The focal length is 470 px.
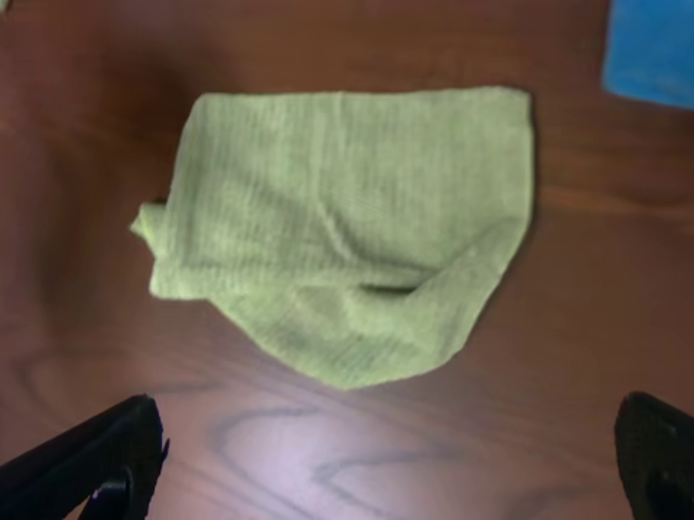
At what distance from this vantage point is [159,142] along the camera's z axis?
43.2 cm

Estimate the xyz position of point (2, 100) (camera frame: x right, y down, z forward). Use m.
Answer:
(-0.346, -0.161, 0.495)

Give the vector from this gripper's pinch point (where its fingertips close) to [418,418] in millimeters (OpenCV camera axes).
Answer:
(46, 81, 244)

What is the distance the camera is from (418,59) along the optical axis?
36.5cm

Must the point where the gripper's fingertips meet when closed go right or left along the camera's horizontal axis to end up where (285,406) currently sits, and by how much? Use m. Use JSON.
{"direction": "left", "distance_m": 0.054}

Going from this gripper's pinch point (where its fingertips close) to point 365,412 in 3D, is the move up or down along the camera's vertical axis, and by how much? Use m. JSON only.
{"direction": "down", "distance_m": 0.080}

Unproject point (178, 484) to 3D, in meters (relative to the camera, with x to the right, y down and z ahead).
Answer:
(-0.137, 0.184, 0.393)

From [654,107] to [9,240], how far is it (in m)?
0.569

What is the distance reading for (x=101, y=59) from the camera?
46.2 cm

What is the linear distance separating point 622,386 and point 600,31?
253mm

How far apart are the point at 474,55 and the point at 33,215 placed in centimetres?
42.8

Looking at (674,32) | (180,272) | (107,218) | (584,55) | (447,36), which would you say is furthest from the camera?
(107,218)

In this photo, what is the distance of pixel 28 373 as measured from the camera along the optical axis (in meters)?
0.451

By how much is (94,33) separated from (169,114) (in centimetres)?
12.8

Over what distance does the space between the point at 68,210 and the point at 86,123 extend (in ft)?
0.275

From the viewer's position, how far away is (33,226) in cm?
46.6

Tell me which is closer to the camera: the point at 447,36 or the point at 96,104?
the point at 447,36

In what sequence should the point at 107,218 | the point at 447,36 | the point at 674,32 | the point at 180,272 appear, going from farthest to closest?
the point at 107,218, the point at 180,272, the point at 447,36, the point at 674,32

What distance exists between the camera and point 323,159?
381mm

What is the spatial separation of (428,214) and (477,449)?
17.3cm

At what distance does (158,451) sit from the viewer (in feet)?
0.324

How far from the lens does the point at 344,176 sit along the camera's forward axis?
0.373 metres

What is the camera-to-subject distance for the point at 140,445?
9.1 cm

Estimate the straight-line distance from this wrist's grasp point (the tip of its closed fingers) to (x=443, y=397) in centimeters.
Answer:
25.6

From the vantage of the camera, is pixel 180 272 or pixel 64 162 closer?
pixel 180 272

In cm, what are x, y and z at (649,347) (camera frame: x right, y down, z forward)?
(20.1, 5.8, 29.6)

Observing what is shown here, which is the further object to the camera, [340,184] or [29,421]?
[29,421]
